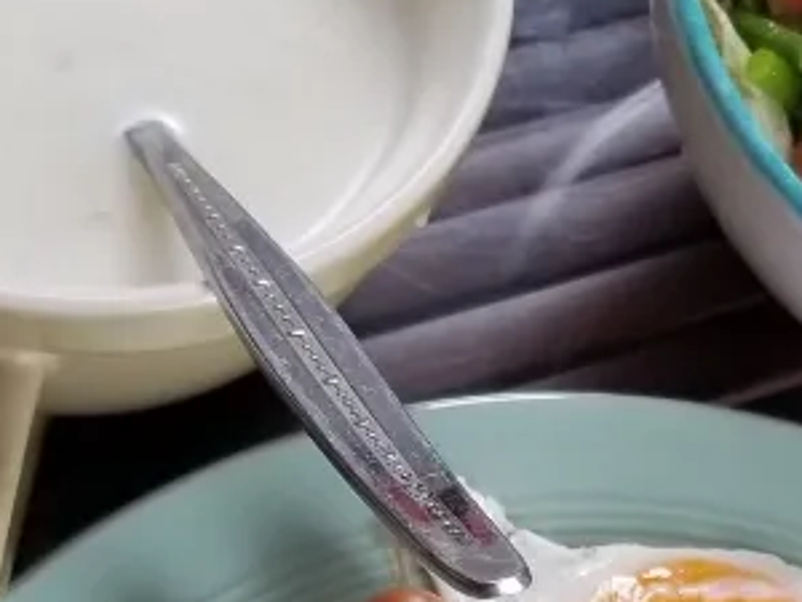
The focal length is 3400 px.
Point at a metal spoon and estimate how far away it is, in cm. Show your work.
Location: (330, 375)
Opposite edges: (132, 129), (501, 595)
Apparent size = sqrt((501 - 132)^2 + (595 - 129)^2) = 594 px
Actual size: about 8.1 cm
Distance from the camera = focal length * actual size / apparent size = 3400 * 8.1 / 594 = 46.4 cm
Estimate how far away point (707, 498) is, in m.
0.518
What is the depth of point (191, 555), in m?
0.487
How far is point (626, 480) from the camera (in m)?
0.514
